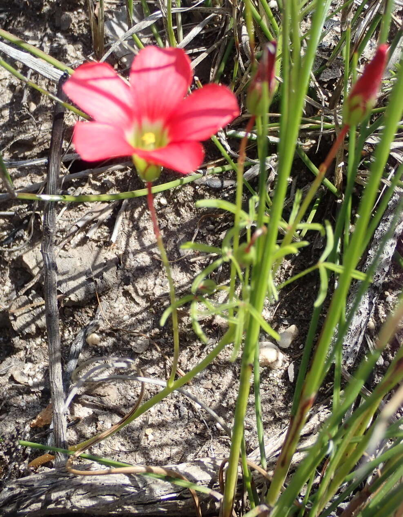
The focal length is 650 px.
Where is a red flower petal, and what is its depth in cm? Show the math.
Position in the image: (159, 81)
Edge pixels: (149, 120), (169, 48)
Size in pixels = √((169 - 149)² + (120 - 48)²) = 75 px
Real size ≈ 1.2 cm
Distance = focal length · real size / size in pixels = 650 · 1.2 / 75 = 10.4 cm
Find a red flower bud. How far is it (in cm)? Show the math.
Position in the image: (366, 88)
Edge pixels: (348, 124), (387, 45)
Size in pixels = √((387 - 348)² + (124 - 45)²) = 88 px
Real size ≈ 1.1 cm
Distance = focal length · real size / size in pixels = 650 · 1.1 / 88 = 8.1 cm
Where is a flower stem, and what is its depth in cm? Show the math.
Position in the image: (168, 276)
Edge pixels: (150, 181), (171, 384)
Size in pixels = √((171 - 150)² + (384 - 181)²) = 204 px
Real size ≈ 2.9 cm
Distance = focal length · real size / size in pixels = 650 · 2.9 / 204 = 9.2 cm
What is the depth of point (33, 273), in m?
0.15
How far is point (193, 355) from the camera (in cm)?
14.5
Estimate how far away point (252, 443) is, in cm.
13.6
